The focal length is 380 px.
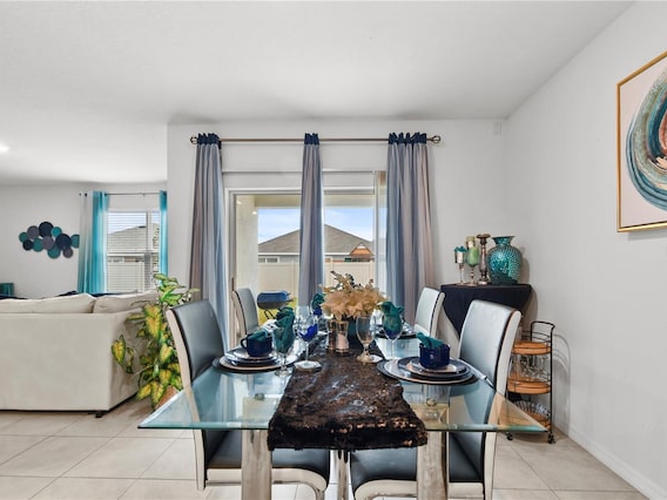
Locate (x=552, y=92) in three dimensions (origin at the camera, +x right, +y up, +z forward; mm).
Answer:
(1596, 1152, 2808)

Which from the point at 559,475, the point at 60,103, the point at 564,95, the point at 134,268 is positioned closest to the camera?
the point at 559,475

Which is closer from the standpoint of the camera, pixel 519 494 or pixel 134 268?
pixel 519 494

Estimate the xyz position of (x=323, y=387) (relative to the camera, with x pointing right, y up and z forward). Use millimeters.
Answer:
(-33, -450, 1256)

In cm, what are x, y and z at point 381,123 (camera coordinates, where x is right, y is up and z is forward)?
(45, 120, 365)

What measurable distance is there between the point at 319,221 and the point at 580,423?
2474mm

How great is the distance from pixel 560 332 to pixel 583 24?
195cm

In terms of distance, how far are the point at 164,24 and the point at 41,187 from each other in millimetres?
5911

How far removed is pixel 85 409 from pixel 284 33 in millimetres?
3044

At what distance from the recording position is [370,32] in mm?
2264

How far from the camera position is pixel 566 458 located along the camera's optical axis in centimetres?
231

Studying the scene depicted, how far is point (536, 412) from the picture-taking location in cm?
276

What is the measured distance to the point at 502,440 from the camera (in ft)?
8.27

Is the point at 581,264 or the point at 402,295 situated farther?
the point at 402,295

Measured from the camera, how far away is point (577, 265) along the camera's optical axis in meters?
2.52

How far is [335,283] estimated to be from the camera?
3.88 metres

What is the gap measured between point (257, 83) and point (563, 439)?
330cm

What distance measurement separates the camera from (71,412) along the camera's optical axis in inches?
118

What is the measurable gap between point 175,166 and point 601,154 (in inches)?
135

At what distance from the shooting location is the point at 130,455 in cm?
235

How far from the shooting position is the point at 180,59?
2.55 m

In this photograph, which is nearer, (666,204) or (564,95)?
(666,204)

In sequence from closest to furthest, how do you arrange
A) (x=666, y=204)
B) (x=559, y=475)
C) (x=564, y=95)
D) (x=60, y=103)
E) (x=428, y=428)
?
1. (x=428, y=428)
2. (x=666, y=204)
3. (x=559, y=475)
4. (x=564, y=95)
5. (x=60, y=103)
